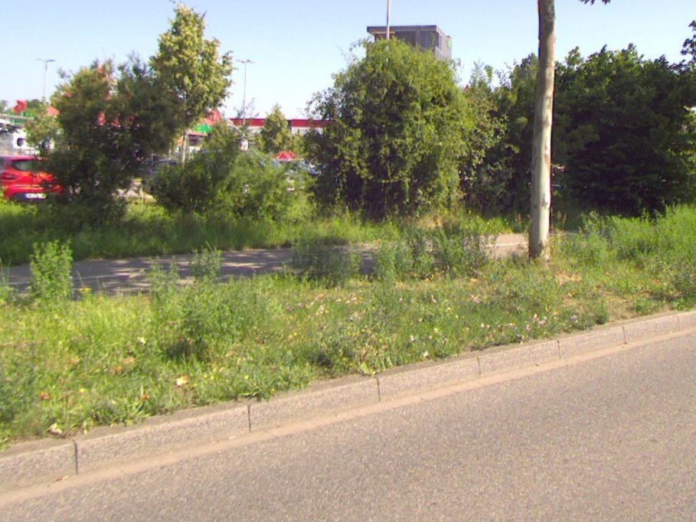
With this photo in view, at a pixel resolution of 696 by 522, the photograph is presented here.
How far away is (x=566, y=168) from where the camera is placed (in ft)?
67.5

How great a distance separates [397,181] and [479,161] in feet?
10.9

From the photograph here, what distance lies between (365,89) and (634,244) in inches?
288

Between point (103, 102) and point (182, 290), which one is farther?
point (103, 102)

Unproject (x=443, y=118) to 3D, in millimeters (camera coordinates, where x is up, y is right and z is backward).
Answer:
(2928, 2048, -15959)

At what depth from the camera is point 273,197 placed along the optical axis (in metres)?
14.8

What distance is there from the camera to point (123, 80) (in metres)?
13.1

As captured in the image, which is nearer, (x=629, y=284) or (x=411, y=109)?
(x=629, y=284)

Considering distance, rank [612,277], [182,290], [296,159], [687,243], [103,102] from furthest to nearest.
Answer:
[296,159], [103,102], [687,243], [612,277], [182,290]

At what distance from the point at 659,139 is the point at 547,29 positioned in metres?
14.3

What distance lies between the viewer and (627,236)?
11.8m

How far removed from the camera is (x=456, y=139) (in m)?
16.0

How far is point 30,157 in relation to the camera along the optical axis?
1342 centimetres

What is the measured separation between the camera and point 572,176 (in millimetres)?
23712

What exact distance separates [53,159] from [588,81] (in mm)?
16270

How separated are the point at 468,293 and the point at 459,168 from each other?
12343mm

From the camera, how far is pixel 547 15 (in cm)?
901

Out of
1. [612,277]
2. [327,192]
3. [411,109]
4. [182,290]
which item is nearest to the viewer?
[182,290]

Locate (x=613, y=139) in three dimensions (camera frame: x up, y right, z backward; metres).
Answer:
(3.50, 7.99, -22.44)

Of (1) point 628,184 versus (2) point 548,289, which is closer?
(2) point 548,289

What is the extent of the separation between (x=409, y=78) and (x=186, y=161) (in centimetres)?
481

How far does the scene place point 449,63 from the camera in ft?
56.7

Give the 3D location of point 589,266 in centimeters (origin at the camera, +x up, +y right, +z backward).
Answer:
(-6, 306, -963)
